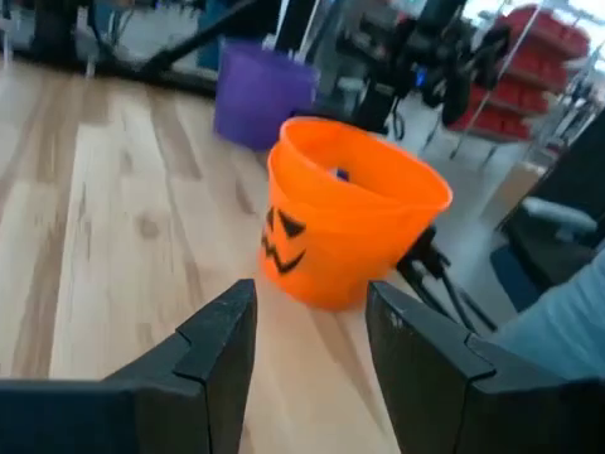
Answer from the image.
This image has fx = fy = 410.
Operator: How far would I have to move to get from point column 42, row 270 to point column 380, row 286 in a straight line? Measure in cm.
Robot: 26.0
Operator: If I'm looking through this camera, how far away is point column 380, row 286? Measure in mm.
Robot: 101
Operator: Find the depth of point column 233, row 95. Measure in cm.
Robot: 54.4
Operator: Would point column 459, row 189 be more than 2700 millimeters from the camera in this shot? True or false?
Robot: true
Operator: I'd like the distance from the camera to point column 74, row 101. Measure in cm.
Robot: 51.4
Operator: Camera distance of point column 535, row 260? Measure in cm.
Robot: 131.9
